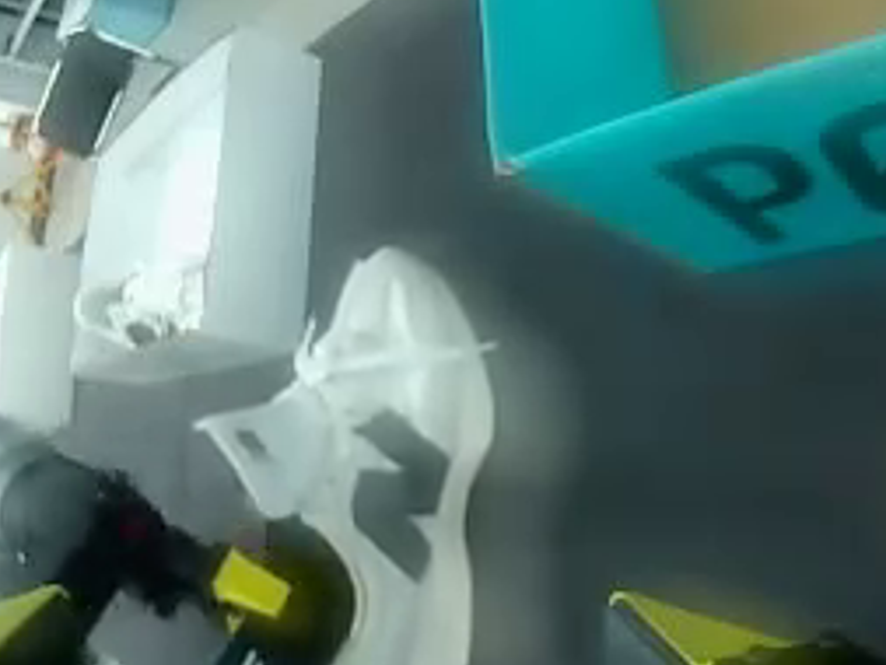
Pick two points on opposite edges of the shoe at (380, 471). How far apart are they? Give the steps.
Real size ≈ 23.0 cm
Edge pixels: (318, 336), (469, 663)
Size in pixels = √((469 − 318)² + (663 − 336)²) = 360 px
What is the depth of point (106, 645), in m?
0.932
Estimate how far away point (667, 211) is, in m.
0.273
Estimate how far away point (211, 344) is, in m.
0.619
